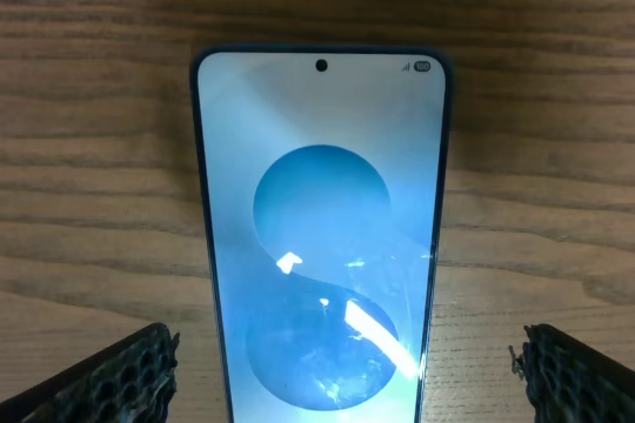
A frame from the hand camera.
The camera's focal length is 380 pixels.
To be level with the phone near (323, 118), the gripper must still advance 4.2 cm.
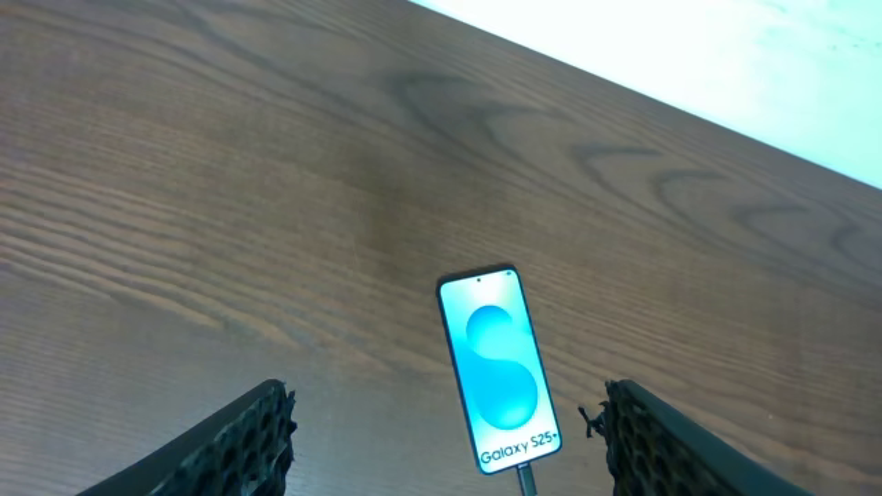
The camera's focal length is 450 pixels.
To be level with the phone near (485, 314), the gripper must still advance 24.4 cm.
